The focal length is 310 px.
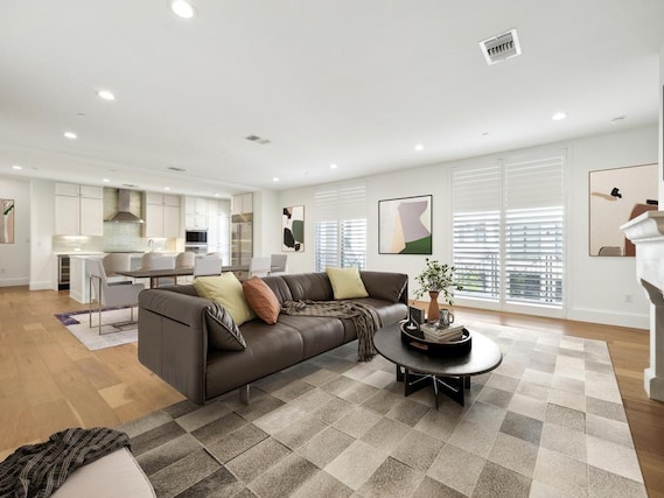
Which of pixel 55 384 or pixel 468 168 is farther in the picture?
pixel 468 168

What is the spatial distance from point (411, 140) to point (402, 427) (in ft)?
12.3

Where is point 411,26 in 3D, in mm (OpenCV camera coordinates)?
(535, -1521, 2130)

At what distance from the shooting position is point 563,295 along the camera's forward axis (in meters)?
4.61

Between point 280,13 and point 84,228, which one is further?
point 84,228

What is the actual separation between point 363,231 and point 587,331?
408cm

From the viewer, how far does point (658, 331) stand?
2377 millimetres

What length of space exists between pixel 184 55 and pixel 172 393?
261 cm

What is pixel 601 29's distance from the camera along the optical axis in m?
2.23

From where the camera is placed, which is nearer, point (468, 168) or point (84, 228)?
point (468, 168)

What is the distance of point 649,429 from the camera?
195 cm

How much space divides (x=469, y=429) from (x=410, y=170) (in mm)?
5043

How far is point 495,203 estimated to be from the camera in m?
5.14

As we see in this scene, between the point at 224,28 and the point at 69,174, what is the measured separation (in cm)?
635

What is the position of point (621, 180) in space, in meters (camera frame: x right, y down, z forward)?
(3.73, -0.89, 4.17)

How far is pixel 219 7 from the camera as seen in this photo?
1912mm

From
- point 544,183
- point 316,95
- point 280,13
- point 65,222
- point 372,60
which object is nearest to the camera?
point 280,13

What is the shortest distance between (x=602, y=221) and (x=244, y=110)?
481 centimetres

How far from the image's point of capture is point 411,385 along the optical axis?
234 centimetres

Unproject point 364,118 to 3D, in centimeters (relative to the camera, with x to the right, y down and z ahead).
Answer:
(38, -154, 366)

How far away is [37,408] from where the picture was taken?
1.99 m

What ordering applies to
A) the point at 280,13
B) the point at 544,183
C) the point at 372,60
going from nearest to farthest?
the point at 280,13, the point at 372,60, the point at 544,183

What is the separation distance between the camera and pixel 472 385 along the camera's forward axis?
8.04 ft
